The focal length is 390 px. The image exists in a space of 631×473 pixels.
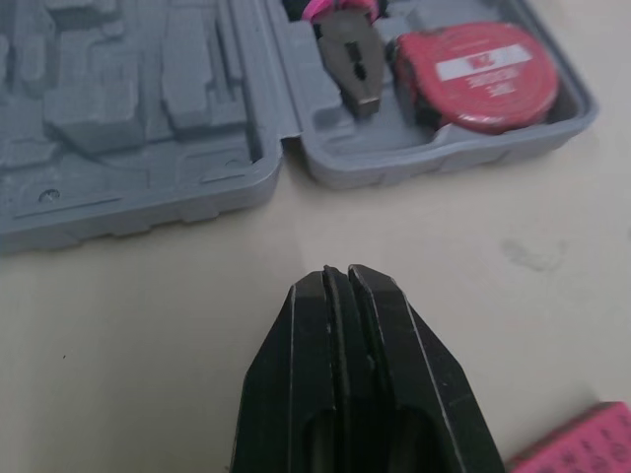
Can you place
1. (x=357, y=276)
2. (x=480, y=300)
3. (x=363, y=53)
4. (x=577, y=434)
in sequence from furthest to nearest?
(x=363, y=53) > (x=480, y=300) > (x=577, y=434) > (x=357, y=276)

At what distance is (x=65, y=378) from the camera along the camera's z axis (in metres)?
0.118

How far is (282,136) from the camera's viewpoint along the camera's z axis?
0.481 feet

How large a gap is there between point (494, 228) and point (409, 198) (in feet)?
0.113

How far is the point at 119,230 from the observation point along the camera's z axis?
0.134 metres

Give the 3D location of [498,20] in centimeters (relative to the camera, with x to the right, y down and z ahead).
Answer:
(9.1, -10.8, 19.1)

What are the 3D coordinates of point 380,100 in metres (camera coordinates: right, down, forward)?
(0.026, -0.057, 0.159)

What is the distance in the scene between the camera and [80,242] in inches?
5.40

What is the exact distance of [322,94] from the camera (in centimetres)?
15.9

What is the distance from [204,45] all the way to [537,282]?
0.165 m

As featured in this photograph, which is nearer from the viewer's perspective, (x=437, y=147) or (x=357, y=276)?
(x=357, y=276)

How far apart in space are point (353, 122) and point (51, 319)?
0.129m

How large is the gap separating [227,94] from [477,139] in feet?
0.335

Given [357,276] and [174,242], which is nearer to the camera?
[357,276]

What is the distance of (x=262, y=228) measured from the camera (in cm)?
14.3

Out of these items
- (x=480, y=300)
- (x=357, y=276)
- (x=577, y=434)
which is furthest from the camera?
(x=480, y=300)

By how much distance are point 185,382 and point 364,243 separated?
0.250 ft

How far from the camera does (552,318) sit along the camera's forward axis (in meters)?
0.134

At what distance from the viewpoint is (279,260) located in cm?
13.8

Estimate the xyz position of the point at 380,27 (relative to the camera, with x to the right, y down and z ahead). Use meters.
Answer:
(0.029, -0.097, 0.177)

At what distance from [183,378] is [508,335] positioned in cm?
10.8

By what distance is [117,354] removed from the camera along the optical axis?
0.121m

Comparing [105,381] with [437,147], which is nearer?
[105,381]
